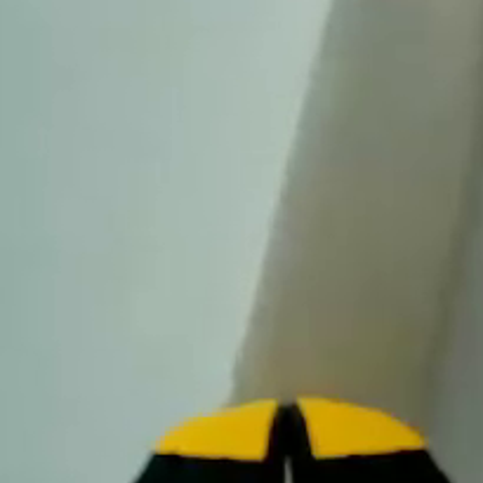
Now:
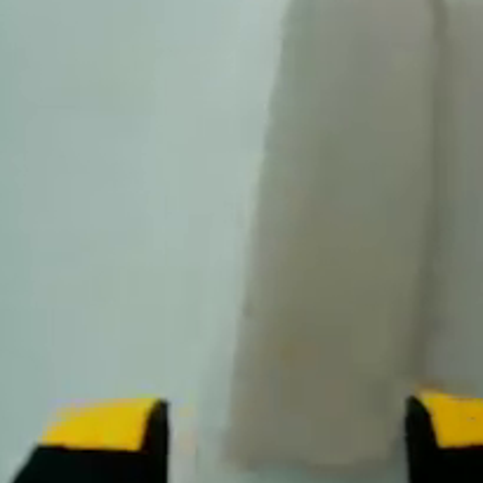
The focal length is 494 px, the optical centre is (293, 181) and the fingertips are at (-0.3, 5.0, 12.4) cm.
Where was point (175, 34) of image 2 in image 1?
[207, 4]
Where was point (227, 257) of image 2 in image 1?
[254, 242]
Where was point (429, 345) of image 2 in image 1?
[447, 347]
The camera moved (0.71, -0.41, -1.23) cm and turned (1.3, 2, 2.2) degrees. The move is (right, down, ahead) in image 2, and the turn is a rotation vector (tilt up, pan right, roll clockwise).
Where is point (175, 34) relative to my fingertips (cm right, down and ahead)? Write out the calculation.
Match in image 1: (207, 4)
Lens distortion: too large to triangulate
Depth ≈ 20.5 cm
Right of the camera ≈ -5.2 cm
Down from the camera ≈ -6.4 cm
From the fingertips = (right, down, depth) - fingertips = (-5.2, -6.4, 20.5) - (-0.3, 5.0, 12.4) = (-4.9, -11.4, 8.1) cm
Between the fingers? no
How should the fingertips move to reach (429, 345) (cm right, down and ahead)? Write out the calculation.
Match in image 1: (447, 347)
Lens distortion: too large to triangulate
Depth ≈ 16.0 cm
Right of the camera ≈ 4.7 cm
Down from the camera ≈ 5.7 cm
From the fingertips = (right, down, depth) - fingertips = (4.7, 5.7, 16.0) - (-0.3, 5.0, 12.4) = (5.0, 0.7, 3.6) cm
Between the fingers? no
